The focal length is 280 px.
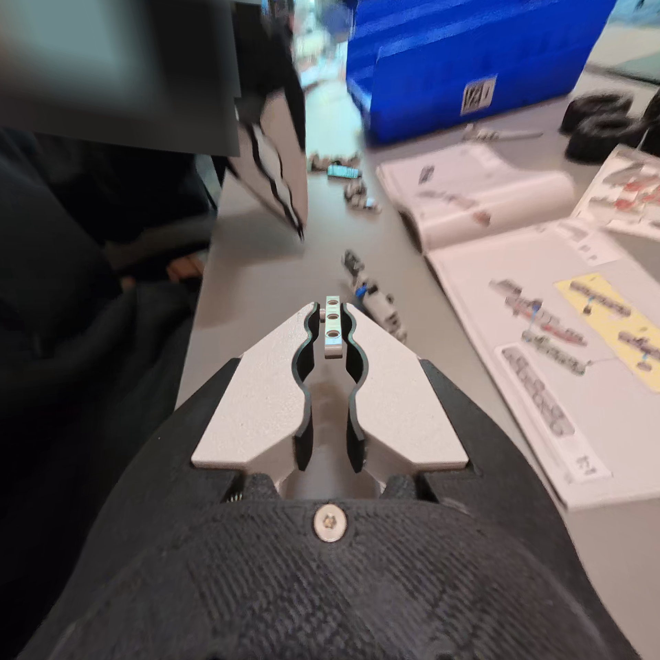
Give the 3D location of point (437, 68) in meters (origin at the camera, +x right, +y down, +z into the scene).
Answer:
(0.131, -0.320, 0.339)

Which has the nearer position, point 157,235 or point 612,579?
point 612,579

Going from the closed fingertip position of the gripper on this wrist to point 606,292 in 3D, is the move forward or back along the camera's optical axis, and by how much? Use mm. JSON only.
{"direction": "forward", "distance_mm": 35}

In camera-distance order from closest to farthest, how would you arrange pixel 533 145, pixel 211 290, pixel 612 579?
1. pixel 612 579
2. pixel 211 290
3. pixel 533 145

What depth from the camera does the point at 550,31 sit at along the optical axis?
324mm

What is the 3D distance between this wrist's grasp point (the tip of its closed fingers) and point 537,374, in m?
0.131

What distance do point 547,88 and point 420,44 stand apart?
7.70 inches

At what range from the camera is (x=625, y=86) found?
0.363m

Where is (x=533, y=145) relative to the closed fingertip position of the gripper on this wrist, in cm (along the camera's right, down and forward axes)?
(23.7, -20.1, 17.0)

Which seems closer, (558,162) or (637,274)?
(637,274)

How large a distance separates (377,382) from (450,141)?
1.376ft

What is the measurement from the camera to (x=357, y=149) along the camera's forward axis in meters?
0.419

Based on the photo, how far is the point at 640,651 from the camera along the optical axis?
100 mm

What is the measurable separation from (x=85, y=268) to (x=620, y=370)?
1.353 ft

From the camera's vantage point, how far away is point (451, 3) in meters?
0.438

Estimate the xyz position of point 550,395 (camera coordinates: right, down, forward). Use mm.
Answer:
(124, 37, 156)

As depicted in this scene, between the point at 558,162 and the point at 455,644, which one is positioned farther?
the point at 558,162

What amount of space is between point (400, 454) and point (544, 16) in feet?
1.674

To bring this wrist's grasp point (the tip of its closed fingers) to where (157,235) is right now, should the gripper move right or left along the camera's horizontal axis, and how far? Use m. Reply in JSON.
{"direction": "left", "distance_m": 0.253}

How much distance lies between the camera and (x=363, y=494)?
147 mm

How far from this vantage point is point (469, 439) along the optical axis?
68 millimetres

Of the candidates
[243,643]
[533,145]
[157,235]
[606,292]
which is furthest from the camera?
[157,235]

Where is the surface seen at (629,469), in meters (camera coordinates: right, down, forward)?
(0.141, 0.066, 0.130)

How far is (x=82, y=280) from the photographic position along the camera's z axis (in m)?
0.252

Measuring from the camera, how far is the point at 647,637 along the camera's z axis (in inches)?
3.98

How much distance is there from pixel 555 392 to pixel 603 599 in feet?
0.287

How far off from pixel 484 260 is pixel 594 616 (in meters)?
0.225
